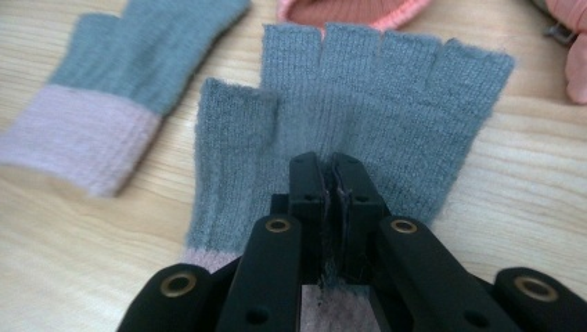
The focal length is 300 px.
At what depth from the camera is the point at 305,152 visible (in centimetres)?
9.4

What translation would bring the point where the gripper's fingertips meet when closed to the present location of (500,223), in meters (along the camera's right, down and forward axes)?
(0.085, 0.020, 0.022)

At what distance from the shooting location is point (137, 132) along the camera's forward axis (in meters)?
0.159

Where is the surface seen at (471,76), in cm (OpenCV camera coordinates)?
(5.4, -2.7, 9.1)

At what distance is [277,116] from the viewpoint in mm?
97

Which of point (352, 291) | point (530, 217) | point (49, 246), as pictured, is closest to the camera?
point (352, 291)

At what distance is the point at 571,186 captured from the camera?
5.40 inches

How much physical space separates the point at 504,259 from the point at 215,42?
198 mm

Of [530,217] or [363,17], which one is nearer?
[530,217]

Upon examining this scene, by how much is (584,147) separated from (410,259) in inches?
5.68

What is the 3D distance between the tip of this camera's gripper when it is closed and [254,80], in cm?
9.4

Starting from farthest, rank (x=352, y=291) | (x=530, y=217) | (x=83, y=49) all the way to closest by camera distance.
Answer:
(x=83, y=49) → (x=530, y=217) → (x=352, y=291)

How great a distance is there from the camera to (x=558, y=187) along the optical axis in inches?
5.42

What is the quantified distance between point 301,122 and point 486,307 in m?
0.067

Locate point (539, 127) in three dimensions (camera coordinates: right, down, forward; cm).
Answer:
(12.3, -1.9, 14.9)

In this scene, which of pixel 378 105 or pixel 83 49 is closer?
pixel 378 105

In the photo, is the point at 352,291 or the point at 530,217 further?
the point at 530,217

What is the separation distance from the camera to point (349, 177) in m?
0.080

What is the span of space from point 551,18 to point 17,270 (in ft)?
1.045

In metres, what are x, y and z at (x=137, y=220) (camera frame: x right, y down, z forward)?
(-0.080, 0.028, 0.154)

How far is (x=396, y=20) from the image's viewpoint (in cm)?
16.6

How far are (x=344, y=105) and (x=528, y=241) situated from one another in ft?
0.351

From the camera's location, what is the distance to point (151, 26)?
19.2 centimetres

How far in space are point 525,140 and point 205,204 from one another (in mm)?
154

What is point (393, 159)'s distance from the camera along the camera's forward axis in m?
0.095

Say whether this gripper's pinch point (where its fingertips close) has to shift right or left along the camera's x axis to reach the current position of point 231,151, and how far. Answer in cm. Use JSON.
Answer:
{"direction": "left", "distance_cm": 2.8}

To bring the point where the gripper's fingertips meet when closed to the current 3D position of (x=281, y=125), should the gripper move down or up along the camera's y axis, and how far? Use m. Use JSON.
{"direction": "up", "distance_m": 0.020}
